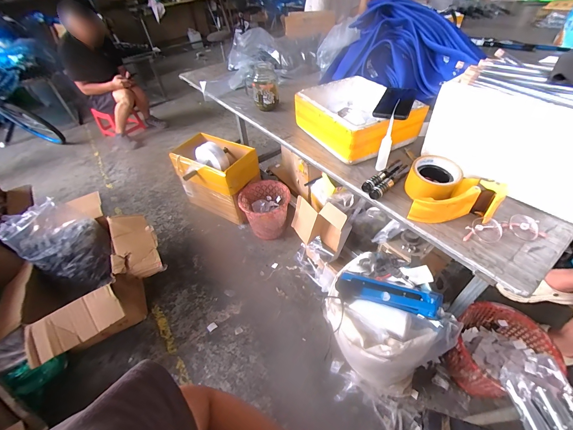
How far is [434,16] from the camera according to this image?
0.723 metres

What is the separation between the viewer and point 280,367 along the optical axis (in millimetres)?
1046

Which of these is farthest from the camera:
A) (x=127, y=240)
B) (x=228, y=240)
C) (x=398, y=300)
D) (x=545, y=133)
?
(x=228, y=240)

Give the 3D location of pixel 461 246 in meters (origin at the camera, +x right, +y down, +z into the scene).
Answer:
(0.307, 0.056, 0.449)

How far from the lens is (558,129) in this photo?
0.445 m

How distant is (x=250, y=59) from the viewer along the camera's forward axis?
1026mm

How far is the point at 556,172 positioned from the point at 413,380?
87.2cm

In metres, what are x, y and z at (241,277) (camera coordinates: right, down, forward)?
(-0.230, 0.322, 1.321)

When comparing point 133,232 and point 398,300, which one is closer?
point 398,300

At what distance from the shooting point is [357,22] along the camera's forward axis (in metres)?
0.831

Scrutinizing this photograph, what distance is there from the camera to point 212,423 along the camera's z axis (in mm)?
313

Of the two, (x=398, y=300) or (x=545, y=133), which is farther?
(x=398, y=300)

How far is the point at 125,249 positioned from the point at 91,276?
264 millimetres

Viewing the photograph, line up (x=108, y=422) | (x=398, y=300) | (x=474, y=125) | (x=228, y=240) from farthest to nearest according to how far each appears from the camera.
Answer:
(x=228, y=240), (x=398, y=300), (x=474, y=125), (x=108, y=422)

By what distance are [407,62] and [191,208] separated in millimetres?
1407

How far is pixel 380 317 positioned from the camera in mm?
753

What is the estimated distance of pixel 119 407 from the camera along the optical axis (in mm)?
189

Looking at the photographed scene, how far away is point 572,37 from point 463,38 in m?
0.809

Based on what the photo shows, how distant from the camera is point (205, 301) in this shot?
1.252 m

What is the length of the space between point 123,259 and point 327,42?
1203mm

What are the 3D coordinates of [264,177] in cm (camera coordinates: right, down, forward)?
(-13.4, -23.3, 157.7)

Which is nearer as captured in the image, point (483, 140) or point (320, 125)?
point (483, 140)

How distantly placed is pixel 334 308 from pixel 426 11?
90.9cm
